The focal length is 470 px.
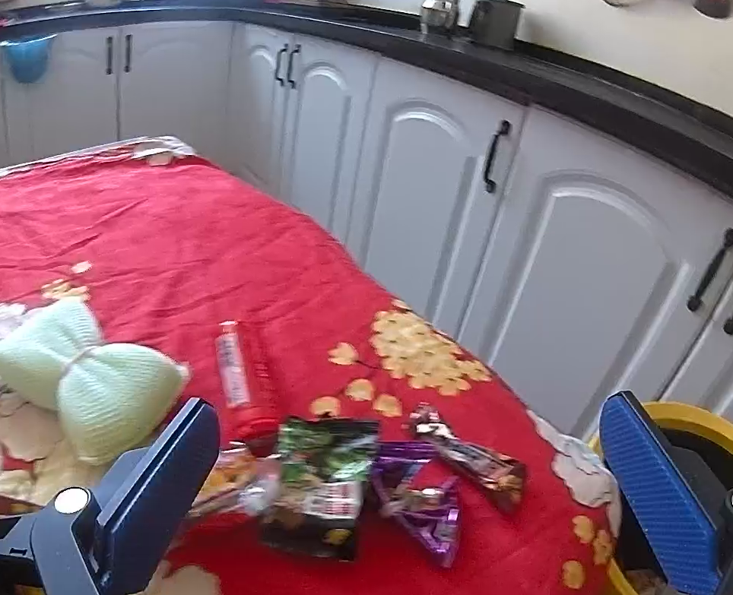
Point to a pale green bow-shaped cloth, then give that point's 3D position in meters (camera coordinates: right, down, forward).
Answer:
[82, 375], at (-0.160, 0.045, 0.225)

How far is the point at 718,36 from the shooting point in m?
0.73

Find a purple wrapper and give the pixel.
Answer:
[420, 497]

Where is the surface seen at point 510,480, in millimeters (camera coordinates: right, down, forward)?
(79, 104, 241)

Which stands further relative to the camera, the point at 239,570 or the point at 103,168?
the point at 103,168

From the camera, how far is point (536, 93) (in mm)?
625

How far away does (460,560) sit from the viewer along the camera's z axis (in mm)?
212

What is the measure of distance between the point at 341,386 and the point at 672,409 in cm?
34.3

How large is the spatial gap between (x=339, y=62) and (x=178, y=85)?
0.73 meters

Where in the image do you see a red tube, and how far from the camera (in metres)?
(245, 375), 0.267 metres

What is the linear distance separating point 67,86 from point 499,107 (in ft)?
4.30

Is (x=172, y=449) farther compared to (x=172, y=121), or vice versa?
(x=172, y=121)

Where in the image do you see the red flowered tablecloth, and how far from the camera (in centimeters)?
(116, 250), 38.0 centimeters

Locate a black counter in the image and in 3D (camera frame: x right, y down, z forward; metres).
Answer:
[633, 113], at (0.347, -0.240, 0.507)

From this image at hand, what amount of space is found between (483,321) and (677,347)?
1.239 ft

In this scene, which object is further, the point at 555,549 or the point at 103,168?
the point at 103,168

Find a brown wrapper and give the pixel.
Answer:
(470,459)

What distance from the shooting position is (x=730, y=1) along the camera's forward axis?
26.30 inches

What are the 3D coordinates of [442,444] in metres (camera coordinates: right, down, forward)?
(0.044, 0.086, 0.263)

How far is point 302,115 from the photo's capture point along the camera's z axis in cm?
120.5

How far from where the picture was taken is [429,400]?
11.67 inches

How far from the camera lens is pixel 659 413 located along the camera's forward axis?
39.1 centimetres

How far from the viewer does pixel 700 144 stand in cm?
44.5
